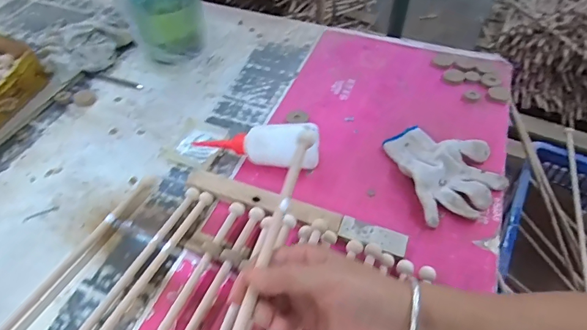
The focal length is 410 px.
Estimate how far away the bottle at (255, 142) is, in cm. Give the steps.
Edges: (192, 144), (318, 144)
Physical span ≈ 17.8 cm
Span in pixels = 318 − 192 = 126 px
Depth = focal length × physical span ÷ span in pixels = 410 × 17.8 ÷ 126 = 57.9 cm
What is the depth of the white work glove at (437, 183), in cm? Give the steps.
Edges: (417, 126), (472, 219)
Physical span ≈ 15.1 cm
Span in pixels = √((472 − 417)² + (219 − 126)²) = 108 px
Depth = focal length × physical span ÷ span in pixels = 410 × 15.1 ÷ 108 = 57.3 cm
